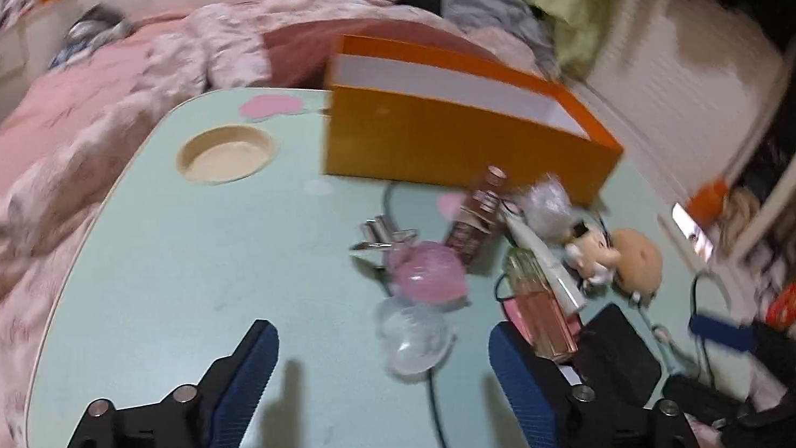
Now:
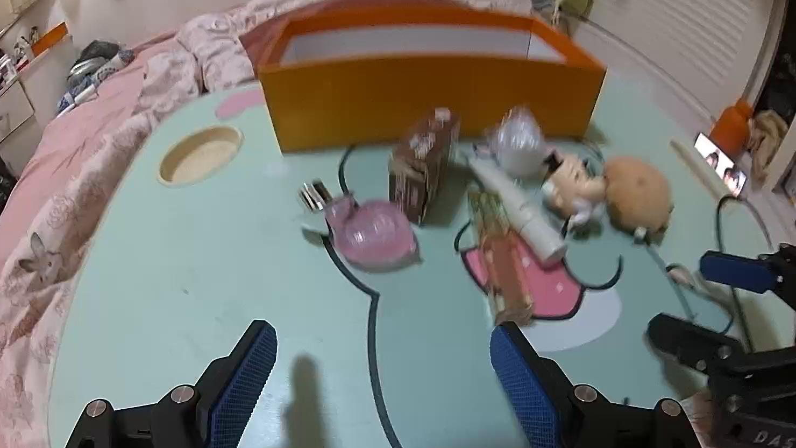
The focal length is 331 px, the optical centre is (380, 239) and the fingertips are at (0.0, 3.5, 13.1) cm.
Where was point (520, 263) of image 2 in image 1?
[554, 315]
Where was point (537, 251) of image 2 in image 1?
[563, 306]
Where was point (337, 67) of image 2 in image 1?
[395, 98]
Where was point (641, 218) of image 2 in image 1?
[639, 285]
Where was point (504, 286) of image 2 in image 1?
[543, 334]
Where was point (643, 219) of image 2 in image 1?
[640, 286]
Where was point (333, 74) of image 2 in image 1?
[391, 104]
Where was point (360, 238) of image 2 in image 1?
[418, 277]
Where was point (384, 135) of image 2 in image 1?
[427, 177]
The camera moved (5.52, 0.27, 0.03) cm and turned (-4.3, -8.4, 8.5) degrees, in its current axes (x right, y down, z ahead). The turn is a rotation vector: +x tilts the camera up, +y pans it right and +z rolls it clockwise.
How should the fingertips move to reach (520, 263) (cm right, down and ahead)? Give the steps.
In image 1: (554, 315)
Lens distortion: too large to triangulate
Estimated depth ≈ 14.4 cm
Right of the camera ≈ 6.6 cm
Down from the camera ≈ 1.1 cm
From the fingertips = (right, down, depth) - fingertips = (6.6, 1.1, 14.4) - (0.0, 3.5, 13.1) = (6.6, -2.4, 1.3) cm
Would closing now pinch that exact spot? no
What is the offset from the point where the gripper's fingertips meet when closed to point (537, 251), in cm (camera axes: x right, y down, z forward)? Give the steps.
In image 1: (563, 306)
Lens distortion: too large to triangulate
Estimated depth ≈ 15.1 cm
Right of the camera ≈ 7.8 cm
Down from the camera ≈ 0.6 cm
From the fingertips = (right, down, depth) - fingertips = (7.8, 0.6, 15.1) - (0.0, 3.5, 13.1) = (7.8, -2.9, 2.0) cm
Would closing now pinch that exact spot? no
